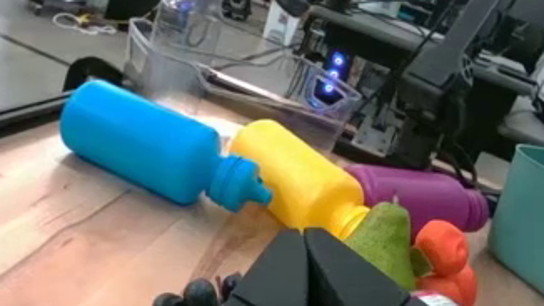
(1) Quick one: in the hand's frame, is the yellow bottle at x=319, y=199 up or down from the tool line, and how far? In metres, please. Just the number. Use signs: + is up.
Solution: -0.139
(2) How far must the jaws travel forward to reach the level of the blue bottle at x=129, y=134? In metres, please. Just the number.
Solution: 0.350
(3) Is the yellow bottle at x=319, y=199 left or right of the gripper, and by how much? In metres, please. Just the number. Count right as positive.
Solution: +0.044
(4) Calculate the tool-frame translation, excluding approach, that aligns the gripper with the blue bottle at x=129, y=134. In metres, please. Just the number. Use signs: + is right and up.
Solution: -0.121, -0.090
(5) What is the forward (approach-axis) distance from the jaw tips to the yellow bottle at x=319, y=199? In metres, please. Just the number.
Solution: 0.325
